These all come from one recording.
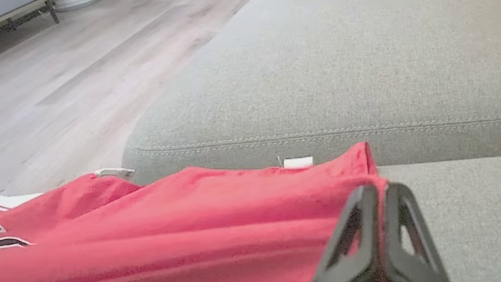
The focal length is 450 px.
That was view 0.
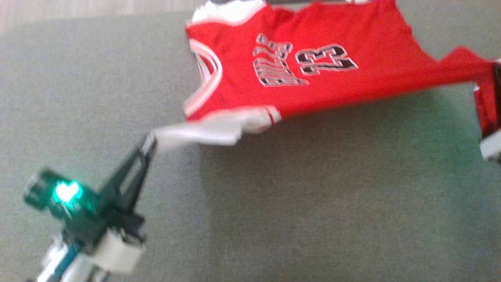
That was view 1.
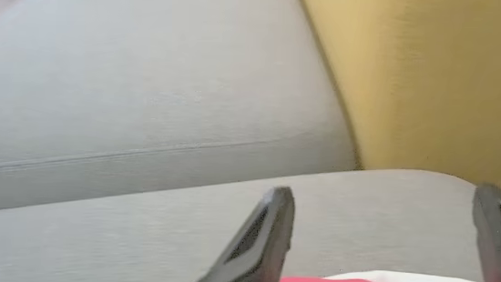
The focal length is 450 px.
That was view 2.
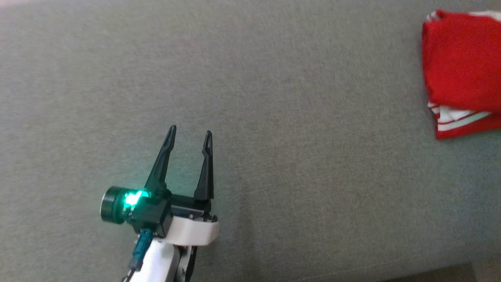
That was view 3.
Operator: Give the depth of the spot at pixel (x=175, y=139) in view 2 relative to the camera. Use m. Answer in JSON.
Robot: {"estimate_m": 0.530}
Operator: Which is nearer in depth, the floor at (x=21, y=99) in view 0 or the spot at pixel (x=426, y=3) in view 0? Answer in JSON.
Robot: {"estimate": "spot at pixel (x=426, y=3) in view 0"}
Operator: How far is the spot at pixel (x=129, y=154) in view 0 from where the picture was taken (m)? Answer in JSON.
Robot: {"estimate_m": 0.592}
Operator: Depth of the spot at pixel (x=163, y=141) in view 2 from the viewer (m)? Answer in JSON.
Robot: {"estimate_m": 0.530}
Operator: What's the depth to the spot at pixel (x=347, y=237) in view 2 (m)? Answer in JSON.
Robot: {"estimate_m": 0.336}
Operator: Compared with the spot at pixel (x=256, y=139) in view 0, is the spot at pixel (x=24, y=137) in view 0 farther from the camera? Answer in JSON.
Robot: {"estimate": true}
